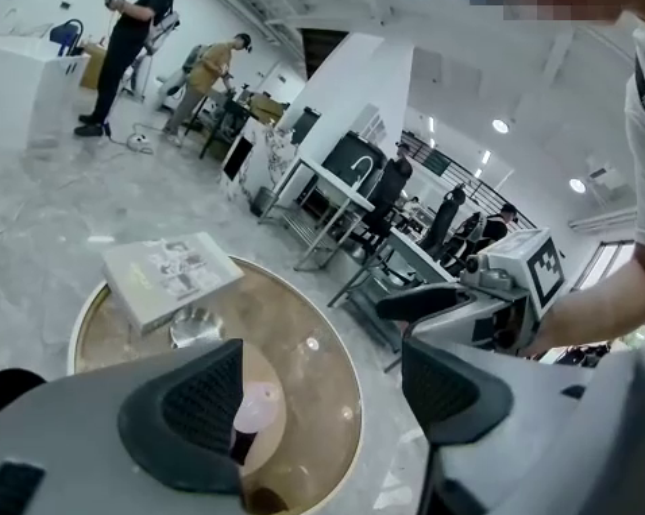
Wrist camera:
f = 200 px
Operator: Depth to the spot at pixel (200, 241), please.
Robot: The distance from the camera to the spot at pixel (200, 241) is 1.6 ft.
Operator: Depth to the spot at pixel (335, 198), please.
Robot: The distance from the camera to the spot at pixel (335, 198) is 5.4 ft.
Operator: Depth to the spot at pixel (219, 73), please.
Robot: The distance from the camera to the spot at pixel (219, 73) is 5.9 ft.
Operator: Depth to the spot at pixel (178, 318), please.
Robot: The distance from the camera to the spot at pixel (178, 318) is 1.1 ft.
